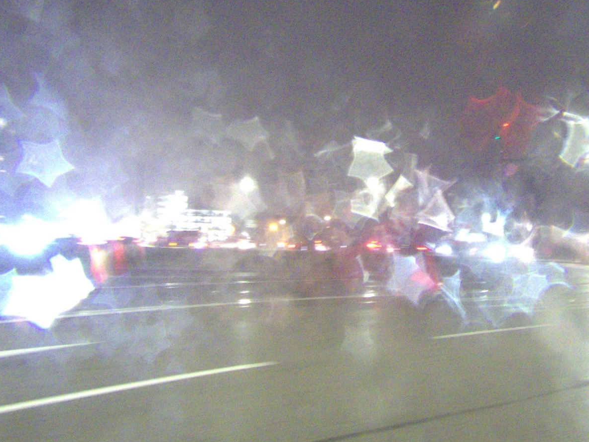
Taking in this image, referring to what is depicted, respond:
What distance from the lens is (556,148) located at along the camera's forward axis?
82.0ft

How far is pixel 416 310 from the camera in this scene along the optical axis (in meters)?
9.29

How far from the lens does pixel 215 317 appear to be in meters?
8.05

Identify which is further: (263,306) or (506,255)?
(506,255)

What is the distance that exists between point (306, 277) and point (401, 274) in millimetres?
4279

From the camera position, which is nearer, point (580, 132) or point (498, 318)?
point (498, 318)

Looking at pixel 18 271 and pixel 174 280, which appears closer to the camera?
pixel 174 280

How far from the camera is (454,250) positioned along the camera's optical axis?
27171mm

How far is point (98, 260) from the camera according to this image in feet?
54.9

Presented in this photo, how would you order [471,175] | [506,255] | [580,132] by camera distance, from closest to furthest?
[580,132]
[471,175]
[506,255]

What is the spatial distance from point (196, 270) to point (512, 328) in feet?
31.7

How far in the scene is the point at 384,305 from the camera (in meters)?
9.69

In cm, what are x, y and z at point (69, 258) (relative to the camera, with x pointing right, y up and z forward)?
(-767, -123, 1702)

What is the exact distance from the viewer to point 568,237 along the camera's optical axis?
64387 millimetres

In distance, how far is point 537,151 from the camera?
25.5 meters

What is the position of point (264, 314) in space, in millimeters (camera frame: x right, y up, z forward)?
(-509, -1543, 8352)

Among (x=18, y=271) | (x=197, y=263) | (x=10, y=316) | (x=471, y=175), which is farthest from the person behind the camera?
(x=471, y=175)

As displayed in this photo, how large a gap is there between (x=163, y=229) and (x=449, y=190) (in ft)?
142

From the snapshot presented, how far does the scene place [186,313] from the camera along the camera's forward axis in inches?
327

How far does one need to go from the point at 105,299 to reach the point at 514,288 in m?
10.8

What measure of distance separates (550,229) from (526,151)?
36.1m

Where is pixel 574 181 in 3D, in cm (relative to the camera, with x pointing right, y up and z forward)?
(1457, 197, 2473)

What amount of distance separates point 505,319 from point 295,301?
13.0 feet
